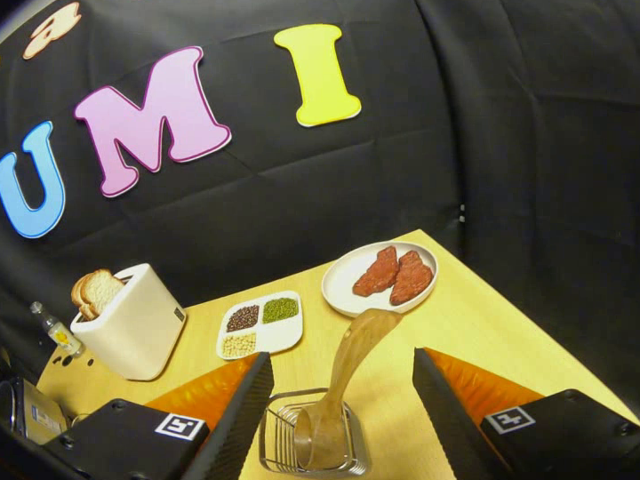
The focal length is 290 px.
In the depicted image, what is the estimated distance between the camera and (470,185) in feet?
2.413

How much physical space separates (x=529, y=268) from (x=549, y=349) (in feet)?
1.776

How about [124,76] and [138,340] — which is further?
[124,76]

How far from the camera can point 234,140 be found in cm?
58.8

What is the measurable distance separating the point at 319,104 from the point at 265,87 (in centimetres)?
13.7

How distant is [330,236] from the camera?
0.733 m

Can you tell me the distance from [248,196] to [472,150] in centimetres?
61.2

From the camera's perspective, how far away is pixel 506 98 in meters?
0.503

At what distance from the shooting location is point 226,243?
0.670 meters

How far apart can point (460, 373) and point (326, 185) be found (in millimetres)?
620

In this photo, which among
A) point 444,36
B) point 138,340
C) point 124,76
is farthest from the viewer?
point 444,36

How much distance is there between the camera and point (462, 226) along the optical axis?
2.746 feet

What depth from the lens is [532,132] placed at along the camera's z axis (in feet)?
1.614

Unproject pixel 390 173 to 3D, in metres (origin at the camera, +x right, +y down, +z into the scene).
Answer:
(0.183, -0.196, 0.711)

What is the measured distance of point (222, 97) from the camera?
543 mm

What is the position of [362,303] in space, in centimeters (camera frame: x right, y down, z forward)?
(6.6, 11.4, 43.7)

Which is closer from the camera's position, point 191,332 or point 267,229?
point 191,332

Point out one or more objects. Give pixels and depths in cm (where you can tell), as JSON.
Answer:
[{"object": "white toaster", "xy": [132, 329], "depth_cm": 38.2}, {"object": "small bottle", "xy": [54, 329]}, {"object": "wire chopstick holder", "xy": [282, 445]}, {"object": "wooden spoon", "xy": [355, 357]}]
